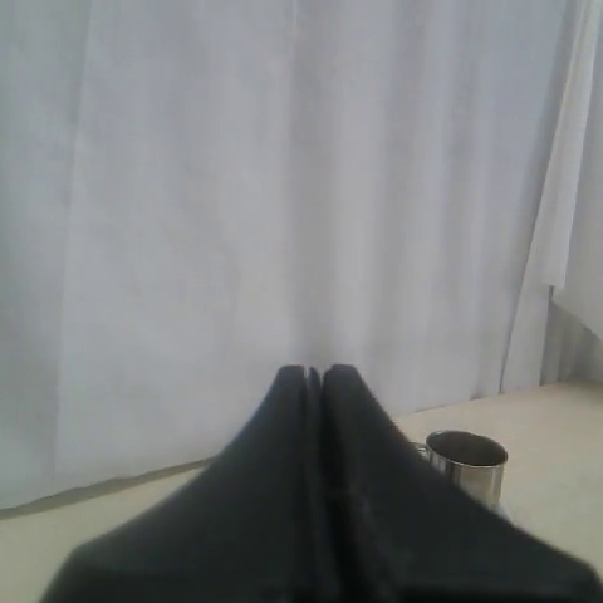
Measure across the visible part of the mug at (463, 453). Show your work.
Actual size ≈ 8.6 cm
Opposite edges: (434, 432), (501, 482)
Size in pixels = √((501 - 434)² + (482 - 432)²) = 84 px
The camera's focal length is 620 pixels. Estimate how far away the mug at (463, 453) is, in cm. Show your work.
Distance = focal length × actual size / size in pixels = 620 × 8.6 / 84 = 63.5 cm
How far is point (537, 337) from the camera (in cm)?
107.9
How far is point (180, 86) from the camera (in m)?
0.64
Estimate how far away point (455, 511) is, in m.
0.07
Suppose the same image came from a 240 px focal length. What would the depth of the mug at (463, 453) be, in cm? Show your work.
Distance = focal length × actual size / size in pixels = 240 × 8.6 / 84 = 24.6 cm
